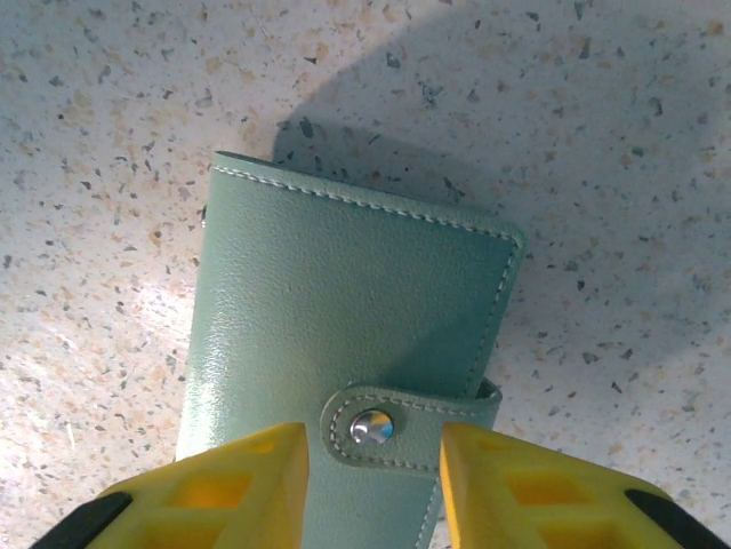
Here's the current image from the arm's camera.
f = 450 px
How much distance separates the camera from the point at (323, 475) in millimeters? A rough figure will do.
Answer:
~110 millimetres
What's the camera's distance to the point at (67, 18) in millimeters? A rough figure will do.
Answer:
~111 millimetres
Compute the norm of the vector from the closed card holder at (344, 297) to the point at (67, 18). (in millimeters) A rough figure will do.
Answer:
~100 millimetres
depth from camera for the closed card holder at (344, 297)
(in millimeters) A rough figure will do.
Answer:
~100 millimetres
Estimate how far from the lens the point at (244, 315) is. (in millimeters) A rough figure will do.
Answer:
~102 millimetres
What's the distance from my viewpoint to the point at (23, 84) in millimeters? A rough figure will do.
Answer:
~116 millimetres
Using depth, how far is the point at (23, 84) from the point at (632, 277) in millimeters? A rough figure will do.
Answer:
~167 millimetres
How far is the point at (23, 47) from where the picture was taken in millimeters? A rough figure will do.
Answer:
~114 millimetres
